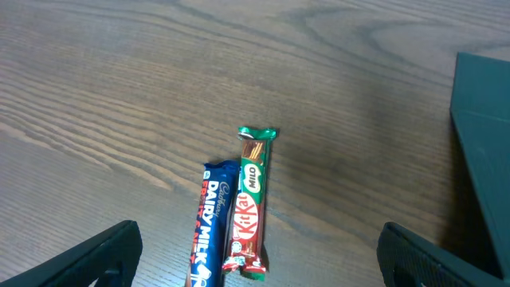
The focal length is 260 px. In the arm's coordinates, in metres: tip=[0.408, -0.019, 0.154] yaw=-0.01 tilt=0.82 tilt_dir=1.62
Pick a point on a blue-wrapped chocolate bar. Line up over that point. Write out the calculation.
Blue-wrapped chocolate bar: pixel (221, 172)
Where the gripper would land: (265, 239)
Offset right in the image ≈ -0.042 m
Offset up in the image ≈ 0.060 m
Image right, in the arm's axes = (cos(yaw), sin(yaw)) = (cos(-0.01), sin(-0.01)) = (1.000, -0.010)
Image up, in the arm's axes = (-sin(yaw), cos(yaw)) = (0.010, 1.000)
Move = offset right · image right + offset up · image up = -0.042 · (1.000, -0.010) + 0.060 · (0.010, 1.000) = (-0.041, 0.060) m
Target = tip + move = (0.408, -0.019) + (-0.041, 0.060) = (0.367, 0.041) m
Distance to move = √((-0.041)² + 0.060²) = 0.073 m
Lined up to begin with (within 0.02 m)? 0.073 ≥ 0.02, so no
